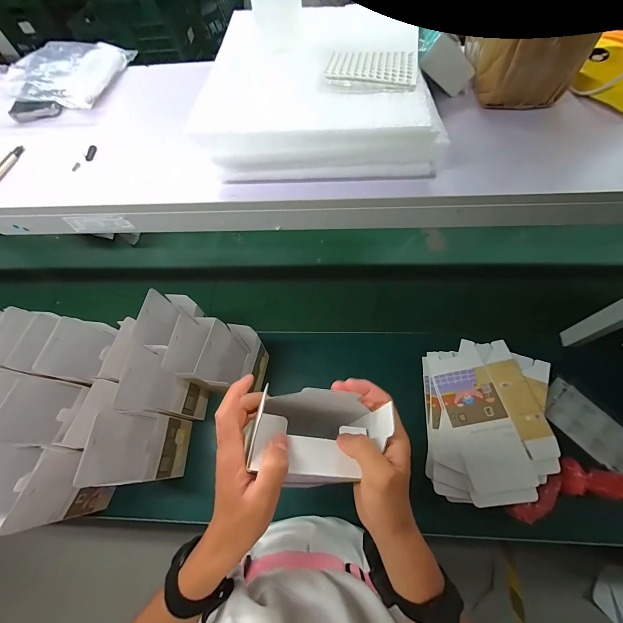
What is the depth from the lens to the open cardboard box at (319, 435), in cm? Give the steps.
Opposite edges: (246, 436), (392, 436)
Physical span across the view ≈ 14.6 cm
Span in the image = 392 - 246 = 146 px
Focal length ≈ 290 px
Depth = focal length * physical span / span in the image = 290 * 14.6 / 146 = 29.0 cm
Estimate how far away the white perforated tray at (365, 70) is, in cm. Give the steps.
Opposite edges: (324, 71), (418, 70)
Physical span across the view ≈ 13.0 cm
Span in the image = sqrt((418 - 324)^2 + (71 - 70)^2) = 94 px
Depth = focal length * physical span / span in the image = 290 * 13.0 / 94 = 40.1 cm
